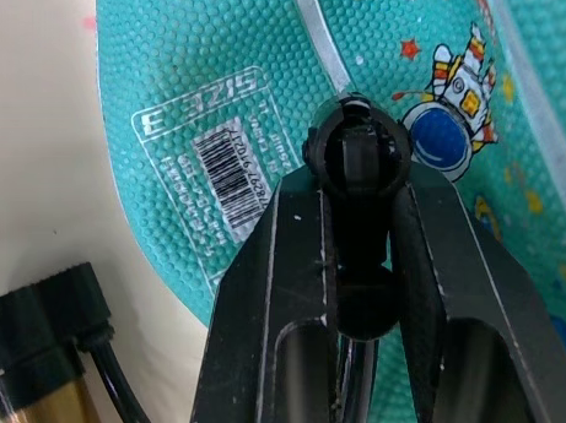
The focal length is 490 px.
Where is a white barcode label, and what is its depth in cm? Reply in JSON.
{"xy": [224, 148], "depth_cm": 12.1}
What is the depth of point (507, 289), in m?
0.062
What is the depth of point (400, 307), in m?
0.079
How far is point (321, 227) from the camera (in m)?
0.073
